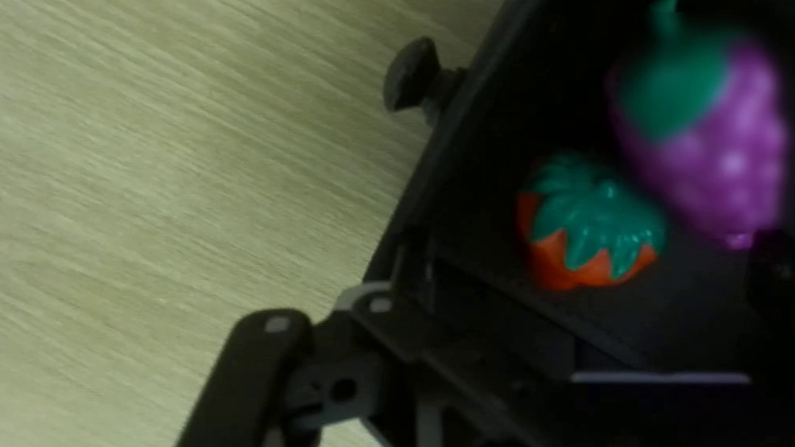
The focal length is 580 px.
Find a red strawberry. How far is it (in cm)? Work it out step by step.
Location: (590, 239)
Edge pixels: (567, 152), (612, 284)
Apparent span = √((612 − 567)² + (284 − 152)²) = 139 px
True span ≈ 4.2 cm
Depth = focal length × true span ÷ apparent span = 580 × 4.2 ÷ 139 = 17.5 cm
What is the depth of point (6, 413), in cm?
30.0
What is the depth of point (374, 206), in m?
0.227
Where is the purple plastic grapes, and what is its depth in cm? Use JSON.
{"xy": [724, 148], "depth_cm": 14.4}
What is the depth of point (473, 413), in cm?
8.5
